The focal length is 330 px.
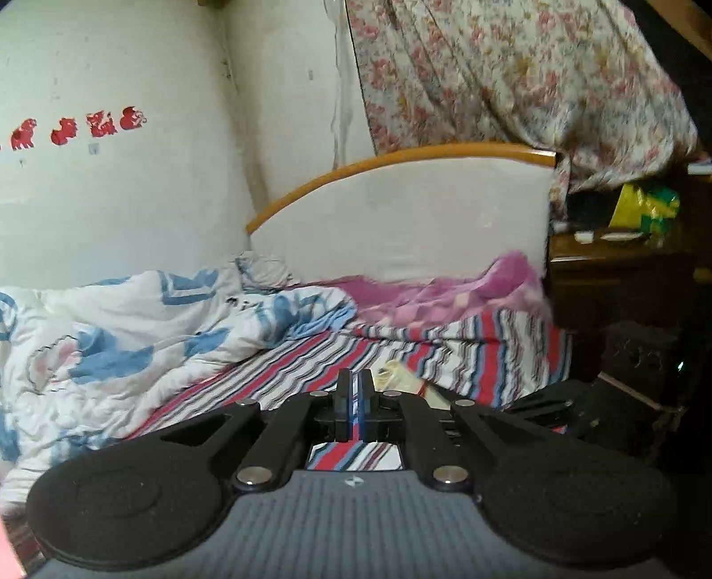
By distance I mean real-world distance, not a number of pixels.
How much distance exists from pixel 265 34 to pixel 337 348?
146.9 centimetres

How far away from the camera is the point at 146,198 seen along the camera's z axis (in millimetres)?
1230

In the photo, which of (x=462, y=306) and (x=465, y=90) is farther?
(x=465, y=90)

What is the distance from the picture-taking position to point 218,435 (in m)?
0.07

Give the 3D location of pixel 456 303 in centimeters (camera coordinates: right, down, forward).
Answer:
(16.4, 2.2, 52.9)

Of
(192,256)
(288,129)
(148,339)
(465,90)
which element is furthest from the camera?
(288,129)

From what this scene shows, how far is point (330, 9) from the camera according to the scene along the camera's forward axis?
3.084 ft

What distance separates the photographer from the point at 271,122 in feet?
4.57

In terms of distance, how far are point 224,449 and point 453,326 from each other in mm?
459

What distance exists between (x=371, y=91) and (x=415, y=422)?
1.19 metres

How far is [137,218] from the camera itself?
3.945 ft

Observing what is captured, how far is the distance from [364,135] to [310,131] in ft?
0.91

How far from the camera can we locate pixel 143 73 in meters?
1.10

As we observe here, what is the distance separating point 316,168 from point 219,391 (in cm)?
98.6

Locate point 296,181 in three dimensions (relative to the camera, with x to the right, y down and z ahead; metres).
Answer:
(-0.248, -0.450, 1.331)

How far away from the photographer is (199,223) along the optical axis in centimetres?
117.0

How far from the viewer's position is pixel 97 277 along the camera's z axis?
71.7 centimetres

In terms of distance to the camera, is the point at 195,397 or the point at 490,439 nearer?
the point at 490,439

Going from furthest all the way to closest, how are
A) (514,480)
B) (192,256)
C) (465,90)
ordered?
(192,256)
(465,90)
(514,480)

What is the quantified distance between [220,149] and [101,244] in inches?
38.31

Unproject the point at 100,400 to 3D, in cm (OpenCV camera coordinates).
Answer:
(-47.7, 20.4, 46.1)

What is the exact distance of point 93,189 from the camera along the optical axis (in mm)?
1024

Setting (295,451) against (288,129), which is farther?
(288,129)
